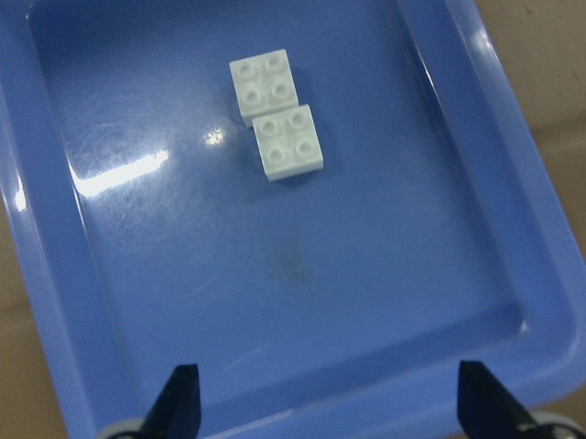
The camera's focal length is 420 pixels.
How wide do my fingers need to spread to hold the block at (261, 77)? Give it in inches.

1.2 in or so.

